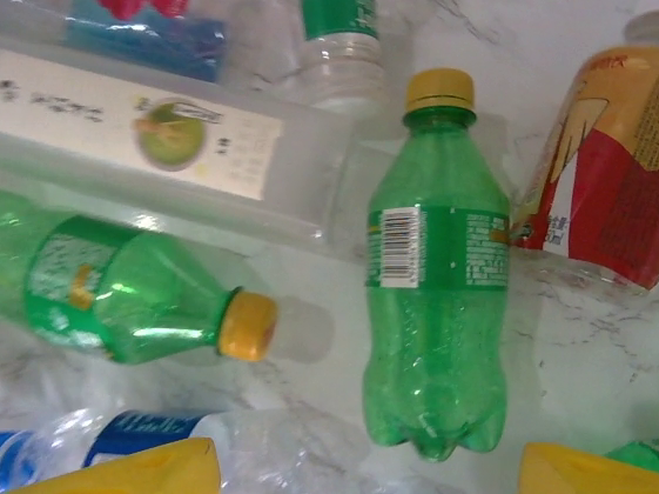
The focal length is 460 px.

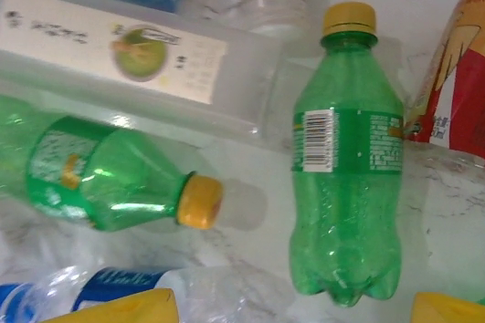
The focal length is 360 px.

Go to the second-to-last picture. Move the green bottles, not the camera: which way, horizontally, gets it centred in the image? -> left
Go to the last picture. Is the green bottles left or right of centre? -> right
